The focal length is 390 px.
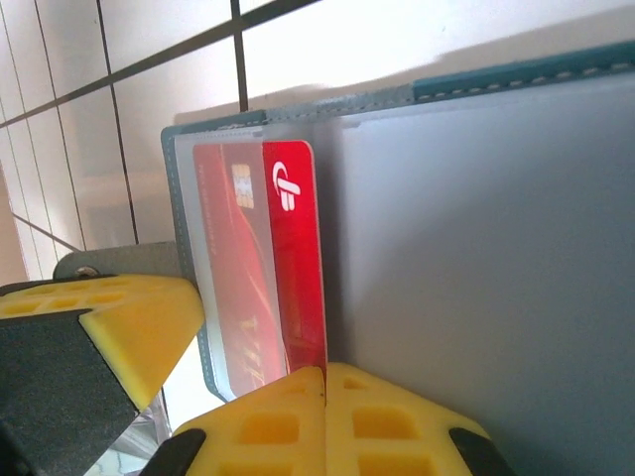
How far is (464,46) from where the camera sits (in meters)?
0.064

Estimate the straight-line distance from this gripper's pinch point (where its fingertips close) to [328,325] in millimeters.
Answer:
15

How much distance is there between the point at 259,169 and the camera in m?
0.091

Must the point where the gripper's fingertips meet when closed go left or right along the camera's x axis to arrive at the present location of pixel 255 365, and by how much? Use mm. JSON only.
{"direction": "left", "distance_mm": 21}

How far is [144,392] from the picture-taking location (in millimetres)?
120

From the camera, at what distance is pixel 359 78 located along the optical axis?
0.263 ft

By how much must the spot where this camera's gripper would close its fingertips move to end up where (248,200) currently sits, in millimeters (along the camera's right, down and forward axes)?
(-19, -45, 5)

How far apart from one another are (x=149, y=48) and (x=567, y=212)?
146mm

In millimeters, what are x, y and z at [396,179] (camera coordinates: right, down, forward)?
(14, -11, 72)

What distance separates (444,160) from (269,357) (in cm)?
7.3

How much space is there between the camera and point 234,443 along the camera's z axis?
0.061m

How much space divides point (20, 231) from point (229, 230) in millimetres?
479

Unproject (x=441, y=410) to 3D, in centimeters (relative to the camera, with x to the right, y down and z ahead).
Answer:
(2.2, 3.0, 6.9)

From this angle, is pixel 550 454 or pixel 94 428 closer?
pixel 550 454

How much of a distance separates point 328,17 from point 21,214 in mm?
477

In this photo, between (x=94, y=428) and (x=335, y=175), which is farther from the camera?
(x=94, y=428)

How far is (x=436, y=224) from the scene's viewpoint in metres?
0.068

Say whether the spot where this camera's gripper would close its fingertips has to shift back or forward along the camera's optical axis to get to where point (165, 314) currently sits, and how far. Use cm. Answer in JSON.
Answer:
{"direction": "forward", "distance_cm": 3.6}

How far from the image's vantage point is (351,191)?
80mm

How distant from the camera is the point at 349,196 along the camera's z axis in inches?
3.17

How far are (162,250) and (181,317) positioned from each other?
0.033m

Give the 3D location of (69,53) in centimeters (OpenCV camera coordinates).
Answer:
(-13.1, -10.0, 20.5)

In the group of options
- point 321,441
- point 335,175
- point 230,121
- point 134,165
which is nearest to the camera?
point 321,441

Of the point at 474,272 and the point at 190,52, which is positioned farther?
the point at 190,52

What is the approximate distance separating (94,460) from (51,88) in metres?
0.229

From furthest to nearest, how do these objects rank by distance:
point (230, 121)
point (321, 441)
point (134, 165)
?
point (134, 165) → point (230, 121) → point (321, 441)

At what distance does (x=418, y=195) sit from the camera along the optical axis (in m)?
0.069
